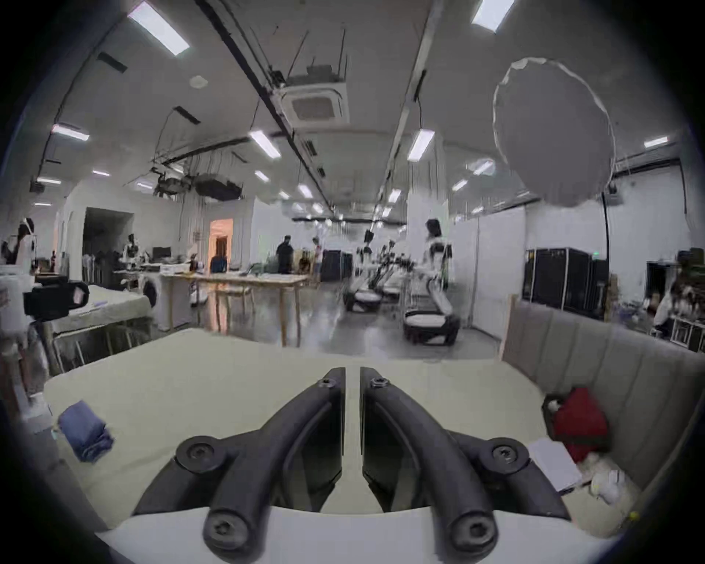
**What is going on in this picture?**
A black two-fingered gripper is held over a bed with a pale cover and a few items on it, in a large, brightly lit room with tables, robots and people in the background.

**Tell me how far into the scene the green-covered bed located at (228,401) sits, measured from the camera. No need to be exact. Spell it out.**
Two feet.

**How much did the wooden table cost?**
The photo can't tell me what the table cost.

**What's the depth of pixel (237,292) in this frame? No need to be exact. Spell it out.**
Nine feet.

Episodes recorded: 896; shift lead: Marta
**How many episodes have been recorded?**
896 episodes have been recorded.

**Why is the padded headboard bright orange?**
The padded headboard isn't orange; it's grey.

